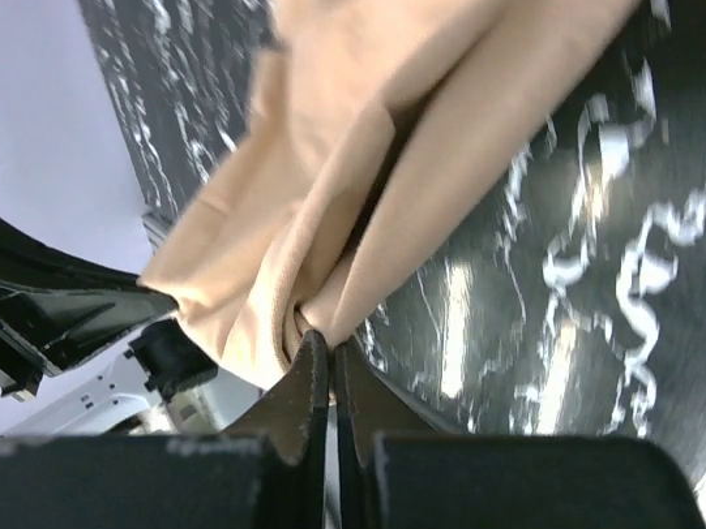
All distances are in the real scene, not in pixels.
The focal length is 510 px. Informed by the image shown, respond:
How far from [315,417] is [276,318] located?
0.240ft

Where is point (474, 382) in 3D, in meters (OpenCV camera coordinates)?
(0.091, 0.089, 0.385)

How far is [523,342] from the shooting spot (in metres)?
0.328

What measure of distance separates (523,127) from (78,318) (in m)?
0.267

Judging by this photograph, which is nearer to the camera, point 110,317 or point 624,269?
point 624,269

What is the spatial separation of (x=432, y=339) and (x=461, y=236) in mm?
104

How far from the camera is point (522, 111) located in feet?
0.600

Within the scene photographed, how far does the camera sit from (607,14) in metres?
0.182

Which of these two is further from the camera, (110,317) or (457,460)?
(110,317)

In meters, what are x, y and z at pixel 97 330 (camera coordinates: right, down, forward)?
(-0.159, 0.041, 0.310)

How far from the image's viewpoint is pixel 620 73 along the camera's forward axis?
0.714 feet

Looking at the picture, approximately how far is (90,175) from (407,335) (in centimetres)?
58.8

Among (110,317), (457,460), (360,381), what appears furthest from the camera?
(110,317)

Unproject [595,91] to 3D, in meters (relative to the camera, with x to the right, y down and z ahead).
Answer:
(0.107, -0.076, 0.229)

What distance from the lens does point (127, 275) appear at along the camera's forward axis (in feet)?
1.009

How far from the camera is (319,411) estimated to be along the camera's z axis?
0.086 metres

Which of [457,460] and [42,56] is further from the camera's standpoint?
[42,56]

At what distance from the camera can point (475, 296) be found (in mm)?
342

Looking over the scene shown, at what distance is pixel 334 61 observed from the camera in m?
0.282

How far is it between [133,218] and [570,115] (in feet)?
2.479

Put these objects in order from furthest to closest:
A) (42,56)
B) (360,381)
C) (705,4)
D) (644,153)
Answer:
1. (42,56)
2. (644,153)
3. (705,4)
4. (360,381)

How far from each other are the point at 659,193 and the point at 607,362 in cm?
10.6

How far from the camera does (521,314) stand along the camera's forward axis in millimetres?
320
